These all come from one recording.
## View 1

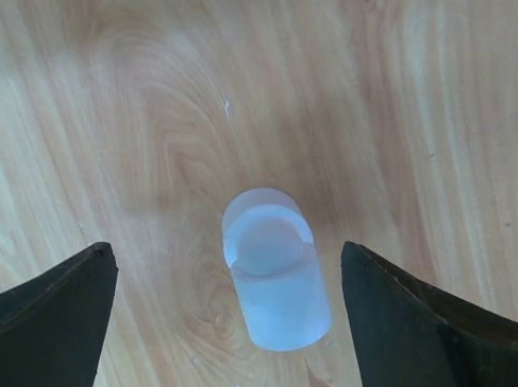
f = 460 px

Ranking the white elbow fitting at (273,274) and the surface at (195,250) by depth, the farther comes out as the surface at (195,250).
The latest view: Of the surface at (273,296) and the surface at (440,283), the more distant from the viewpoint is the surface at (440,283).
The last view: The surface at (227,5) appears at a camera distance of 18.9cm.
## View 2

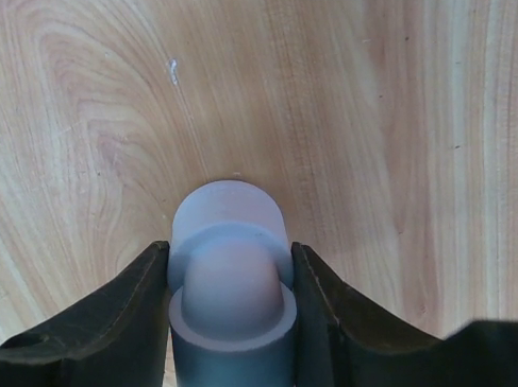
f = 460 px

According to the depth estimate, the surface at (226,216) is 12.8cm from the camera.
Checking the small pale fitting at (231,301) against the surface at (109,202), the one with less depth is the small pale fitting at (231,301).
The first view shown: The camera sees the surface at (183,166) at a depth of 20.4cm.
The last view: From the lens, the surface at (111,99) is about 13.3cm away.
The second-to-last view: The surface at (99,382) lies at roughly 22.8cm from the camera.
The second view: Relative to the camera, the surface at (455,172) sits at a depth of 15.9cm.
